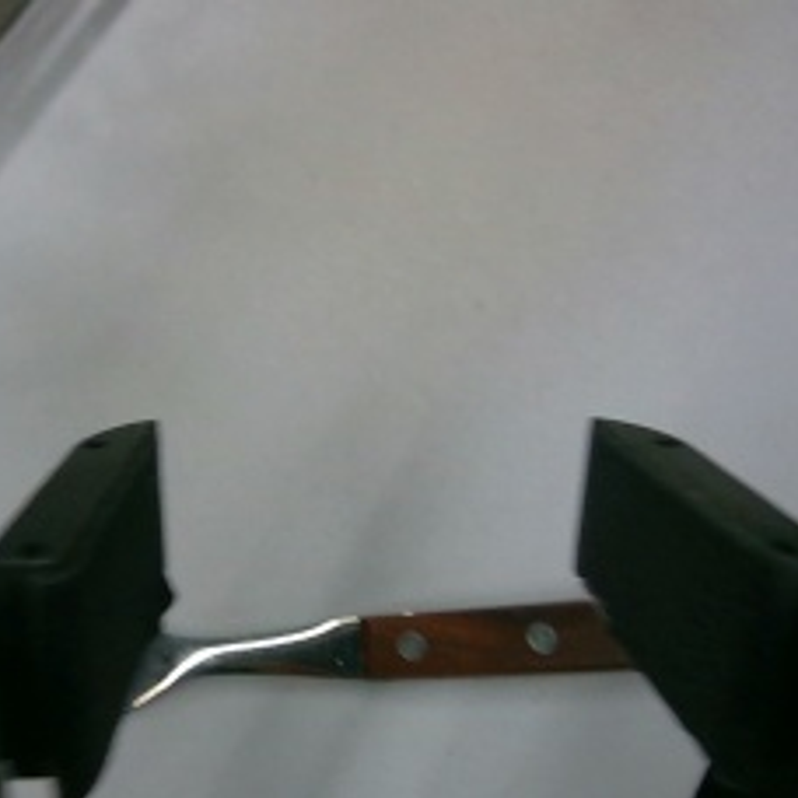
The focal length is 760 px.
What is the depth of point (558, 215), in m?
0.19
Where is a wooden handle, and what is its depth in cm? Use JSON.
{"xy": [544, 638], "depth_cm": 15.8}
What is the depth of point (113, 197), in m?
0.20
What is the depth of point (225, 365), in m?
0.19
